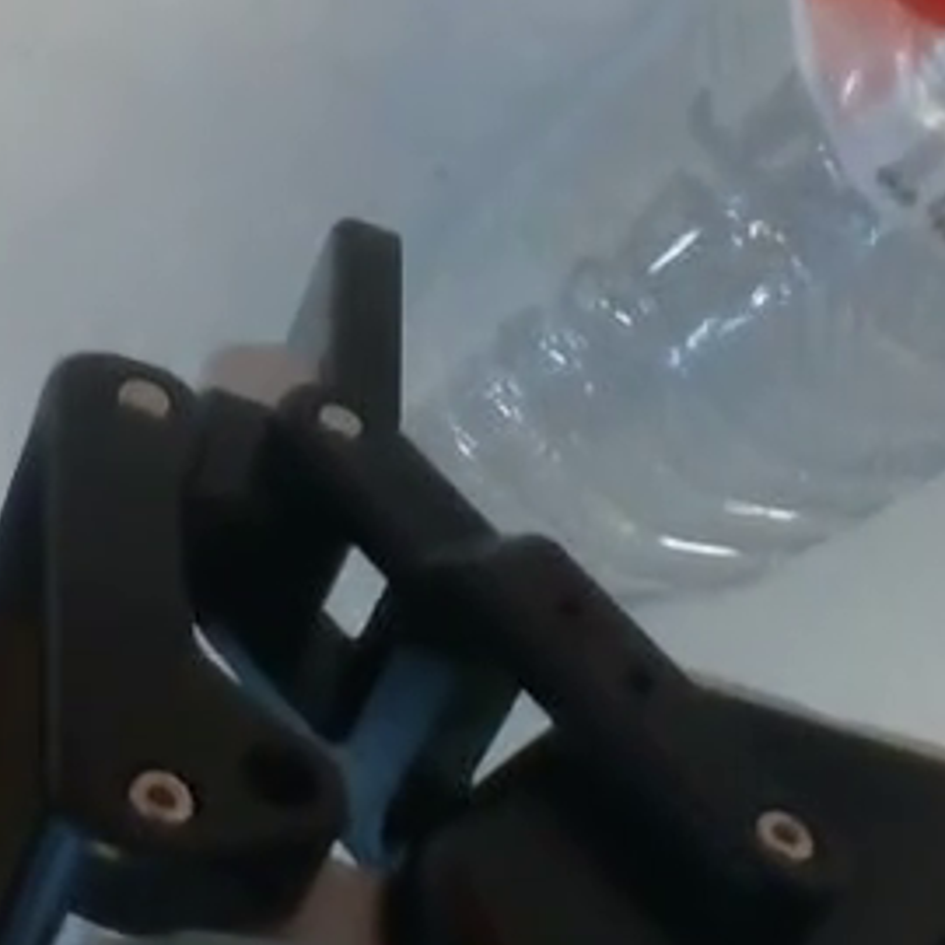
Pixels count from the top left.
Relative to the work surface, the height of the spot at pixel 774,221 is 4.8 centimetres.
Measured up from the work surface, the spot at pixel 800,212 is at 4.9 centimetres.
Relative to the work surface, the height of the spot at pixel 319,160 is 0.0 centimetres.
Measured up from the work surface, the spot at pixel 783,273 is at 5.1 centimetres.
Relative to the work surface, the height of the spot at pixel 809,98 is 4.5 centimetres.
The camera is 19.6 centimetres above the work surface.
